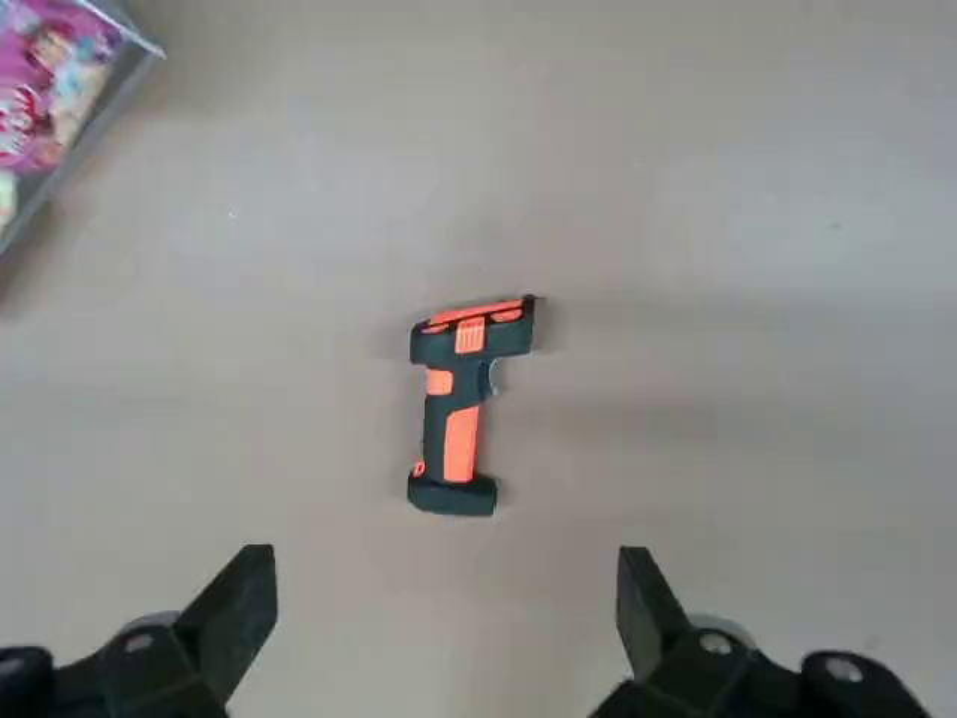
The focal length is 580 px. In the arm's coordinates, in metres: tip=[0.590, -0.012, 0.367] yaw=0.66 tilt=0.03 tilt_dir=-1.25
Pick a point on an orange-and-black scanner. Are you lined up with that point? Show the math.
Orange-and-black scanner: at (455, 403)
Spot straight below the gripper: (481, 369)
Error right in the picture ~ -0.021 m
Error up in the picture ~ -0.028 m
Picture right, in the arm's axes = (cos(yaw), sin(yaw)) = (cos(0.66), sin(0.66)) = (0.790, 0.613)
Picture up, in the arm's axes = (-sin(yaw), cos(yaw)) = (-0.613, 0.790)
Move = error right * picture right + error up * picture up = -0.021 * (0.790, 0.613) + (-0.028) * (-0.613, 0.790) = (0.001, -0.035) m
Target = tip + move = (0.590, -0.012) + (0.001, -0.035) = (0.591, -0.047) m
Distance to move = sqrt(0.001**2 + (-0.035)**2) = 0.035 m
Lined up (within 0.02 m)? 0.035 >= 0.02, so no
